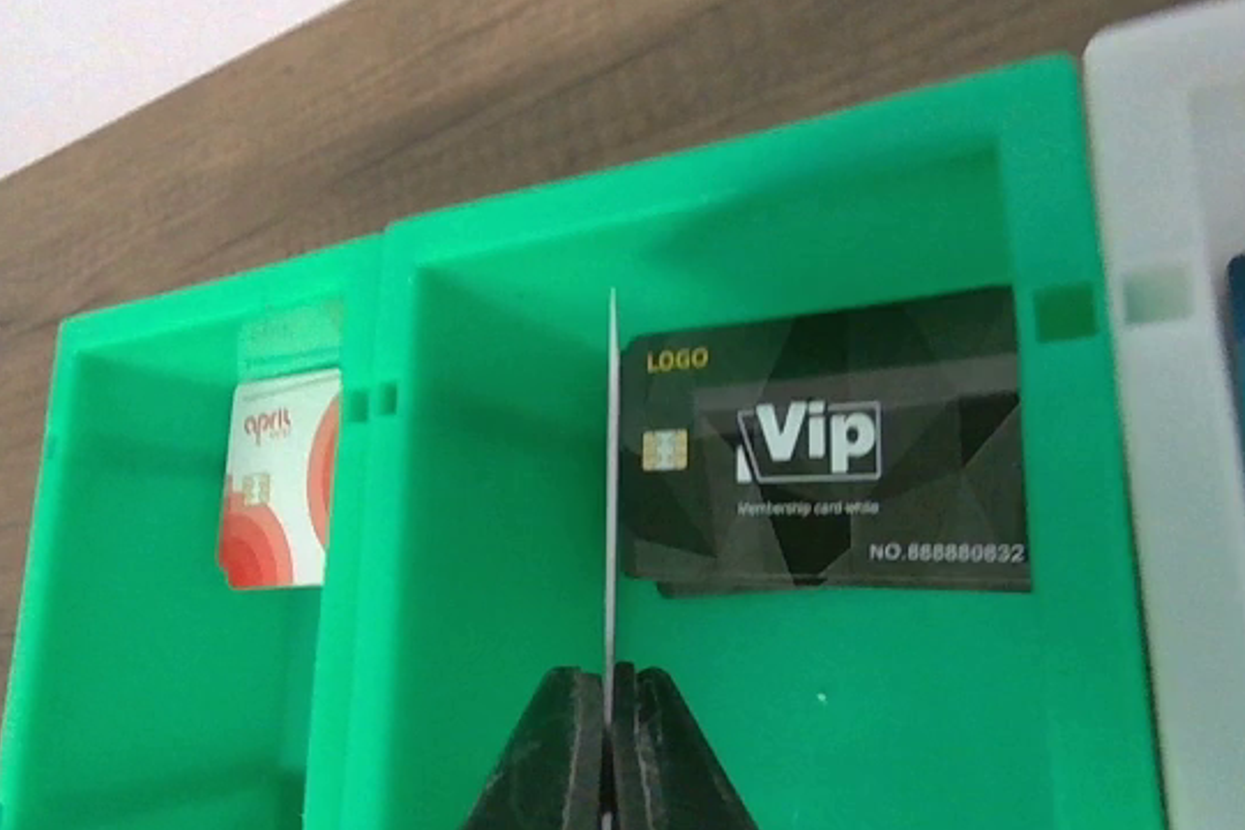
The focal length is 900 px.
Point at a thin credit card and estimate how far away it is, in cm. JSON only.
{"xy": [831, 448], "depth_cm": 18.0}
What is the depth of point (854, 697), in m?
0.186
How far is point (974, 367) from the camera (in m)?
0.169
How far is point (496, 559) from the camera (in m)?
0.180
